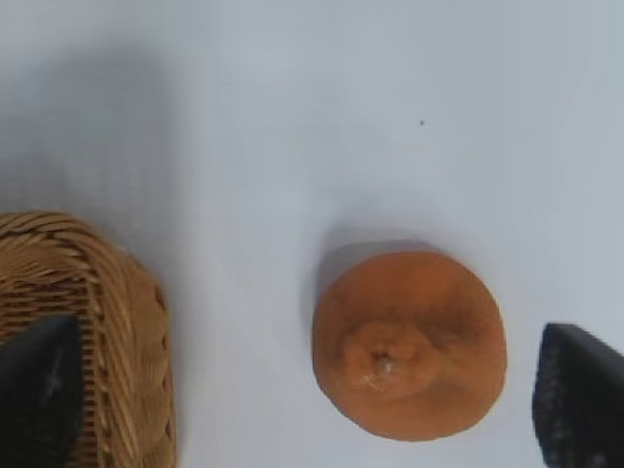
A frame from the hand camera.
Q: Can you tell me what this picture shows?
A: A round orange fruit-like object sits on a pale surface beside part of a woven basket, with dark gripper fingers at the left and right edges.
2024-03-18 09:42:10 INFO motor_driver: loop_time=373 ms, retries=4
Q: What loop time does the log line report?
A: The log line reports a loop time of 373 ms.
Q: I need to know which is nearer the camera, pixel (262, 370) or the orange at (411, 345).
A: orange at (411, 345)
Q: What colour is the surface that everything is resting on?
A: White or pale grey
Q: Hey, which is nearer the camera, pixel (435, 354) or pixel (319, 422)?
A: pixel (435, 354)
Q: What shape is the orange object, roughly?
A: Roundish, with a raised bump
